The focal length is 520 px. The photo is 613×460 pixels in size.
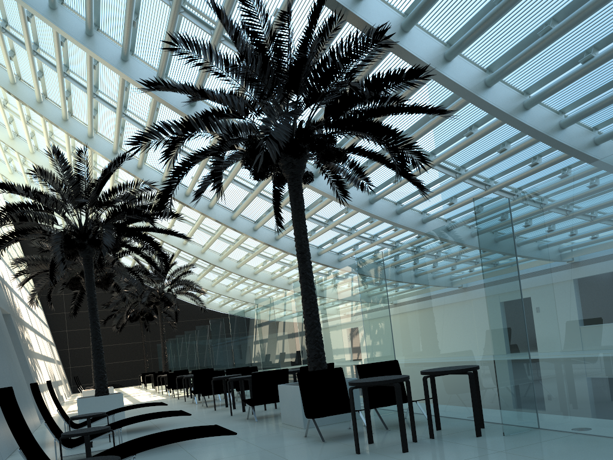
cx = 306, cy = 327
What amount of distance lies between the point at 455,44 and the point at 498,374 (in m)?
6.47

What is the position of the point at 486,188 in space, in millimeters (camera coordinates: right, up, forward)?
(4702, 3611, 13643)

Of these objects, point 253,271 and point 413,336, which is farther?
point 253,271

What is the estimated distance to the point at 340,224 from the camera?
742 inches

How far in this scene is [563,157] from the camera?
11.5 meters

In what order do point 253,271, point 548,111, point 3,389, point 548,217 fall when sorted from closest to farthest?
point 3,389 < point 548,217 < point 548,111 < point 253,271

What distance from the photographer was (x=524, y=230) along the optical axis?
582 centimetres

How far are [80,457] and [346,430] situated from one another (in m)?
3.86

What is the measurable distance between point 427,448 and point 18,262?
51.5 ft

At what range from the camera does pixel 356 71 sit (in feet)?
25.4

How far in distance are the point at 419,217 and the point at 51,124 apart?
14.7 metres

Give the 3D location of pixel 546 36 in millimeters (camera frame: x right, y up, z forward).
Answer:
(3875, 4688, 8415)

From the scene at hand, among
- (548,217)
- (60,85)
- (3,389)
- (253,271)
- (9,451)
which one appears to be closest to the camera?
(3,389)

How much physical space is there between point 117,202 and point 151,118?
4726 mm

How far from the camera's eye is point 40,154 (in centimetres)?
2353

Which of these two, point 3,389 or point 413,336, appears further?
point 413,336

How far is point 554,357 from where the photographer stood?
5.60 m

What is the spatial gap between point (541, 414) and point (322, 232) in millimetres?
14001

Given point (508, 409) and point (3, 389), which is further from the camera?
point (508, 409)

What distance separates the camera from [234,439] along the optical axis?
7.63m

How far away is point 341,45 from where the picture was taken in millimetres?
8322

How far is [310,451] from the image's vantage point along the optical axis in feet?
19.9

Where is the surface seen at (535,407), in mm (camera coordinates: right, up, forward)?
(2579, -905, 5880)
